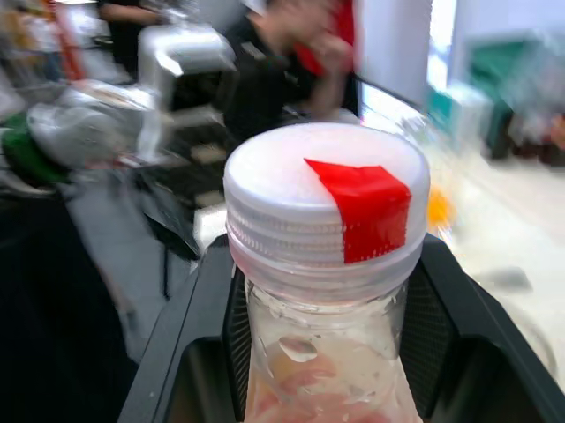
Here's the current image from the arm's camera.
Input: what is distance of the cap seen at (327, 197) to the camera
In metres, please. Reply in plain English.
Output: The cap seen at (327, 197) has a depth from the camera of 0.055 metres.
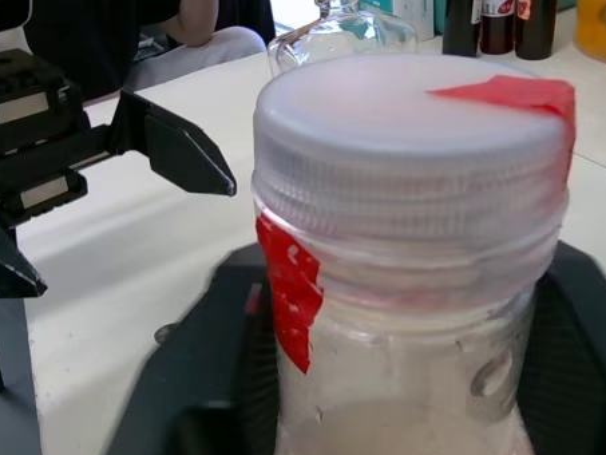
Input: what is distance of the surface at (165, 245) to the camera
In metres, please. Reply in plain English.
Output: The surface at (165, 245) has a depth from the camera of 0.370 metres.
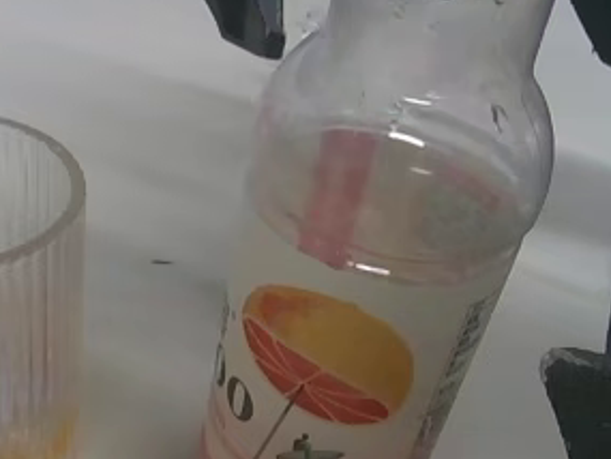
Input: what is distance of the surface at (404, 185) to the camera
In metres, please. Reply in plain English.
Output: The surface at (404, 185) has a depth from the camera of 0.162 metres.
